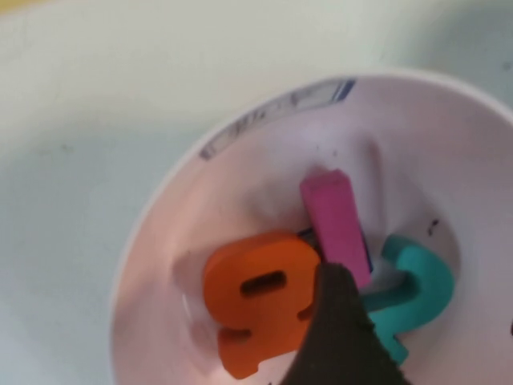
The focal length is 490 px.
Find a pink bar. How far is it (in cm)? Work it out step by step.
Location: (337, 228)
Edge pixels: (316, 237), (360, 225)
Span in pixels = sqrt((360 - 316)**2 + (237 - 225)**2) = 46 px
Real span ~ 1.4 cm
Depth = focal length * real span / span in pixels = 490 * 1.4 / 46 = 14.9 cm
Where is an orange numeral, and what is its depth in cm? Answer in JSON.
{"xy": [256, 301], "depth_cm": 15.0}
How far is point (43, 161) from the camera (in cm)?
14.9
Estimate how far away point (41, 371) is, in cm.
16.1
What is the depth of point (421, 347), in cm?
16.9
